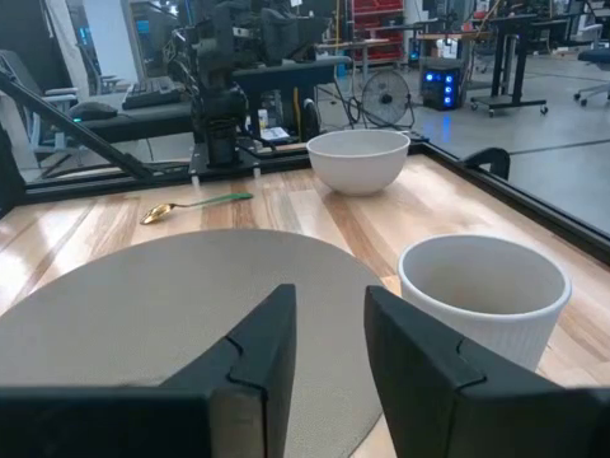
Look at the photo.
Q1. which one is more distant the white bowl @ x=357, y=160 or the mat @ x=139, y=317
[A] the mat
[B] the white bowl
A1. B

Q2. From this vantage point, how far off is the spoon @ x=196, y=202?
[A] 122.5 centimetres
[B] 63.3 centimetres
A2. B

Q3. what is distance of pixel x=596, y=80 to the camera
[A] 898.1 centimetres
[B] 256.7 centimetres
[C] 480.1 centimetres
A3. C

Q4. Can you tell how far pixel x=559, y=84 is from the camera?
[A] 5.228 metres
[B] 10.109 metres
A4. A

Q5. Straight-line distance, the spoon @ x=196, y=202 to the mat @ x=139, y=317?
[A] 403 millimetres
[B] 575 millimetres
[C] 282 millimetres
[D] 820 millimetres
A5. C

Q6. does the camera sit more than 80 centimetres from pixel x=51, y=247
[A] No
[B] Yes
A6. A

